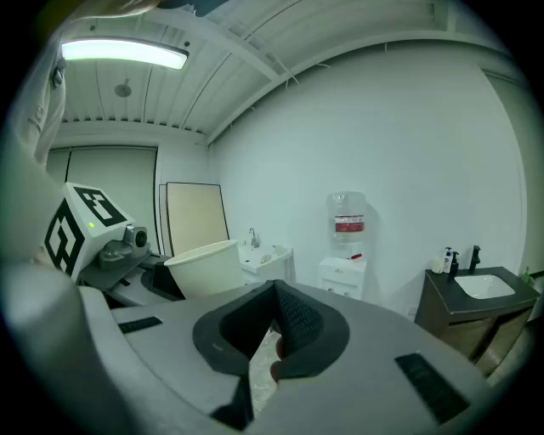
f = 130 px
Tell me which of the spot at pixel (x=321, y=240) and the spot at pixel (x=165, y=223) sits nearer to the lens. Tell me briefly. The spot at pixel (x=321, y=240) is in front.
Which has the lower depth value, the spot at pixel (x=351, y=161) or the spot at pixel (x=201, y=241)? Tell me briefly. The spot at pixel (x=351, y=161) is closer.
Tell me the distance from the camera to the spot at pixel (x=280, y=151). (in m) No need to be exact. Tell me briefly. The spot at pixel (x=280, y=151) sits about 1.3 metres away.
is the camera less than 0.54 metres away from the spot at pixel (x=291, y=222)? No
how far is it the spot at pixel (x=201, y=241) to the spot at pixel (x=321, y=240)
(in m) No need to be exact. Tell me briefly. approx 1.7 metres
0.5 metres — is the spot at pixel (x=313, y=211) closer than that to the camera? No
